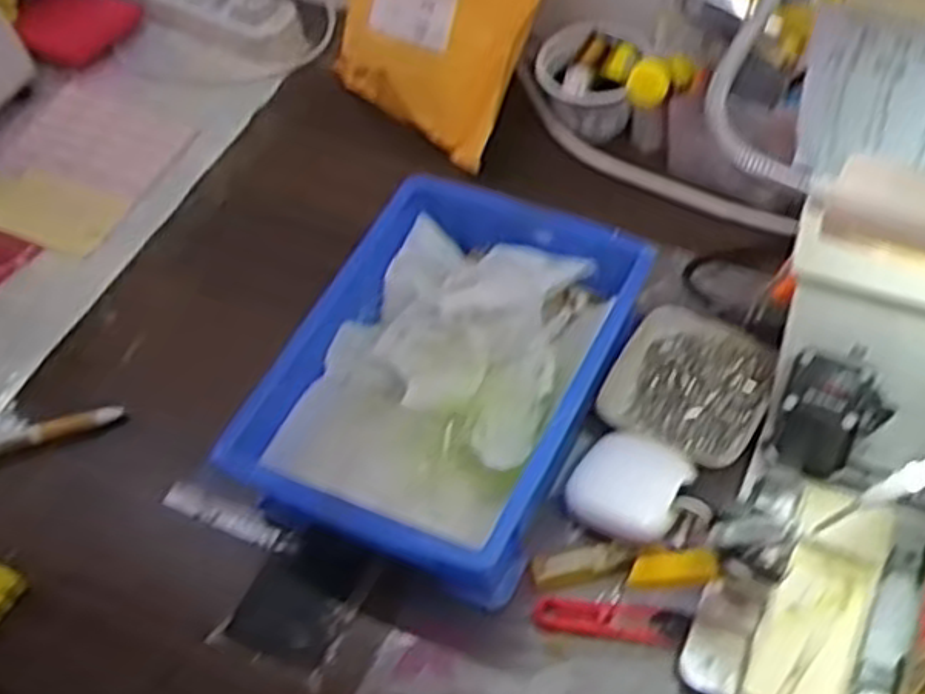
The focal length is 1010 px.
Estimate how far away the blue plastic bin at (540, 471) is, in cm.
62.1
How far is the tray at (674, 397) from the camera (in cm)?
63.8
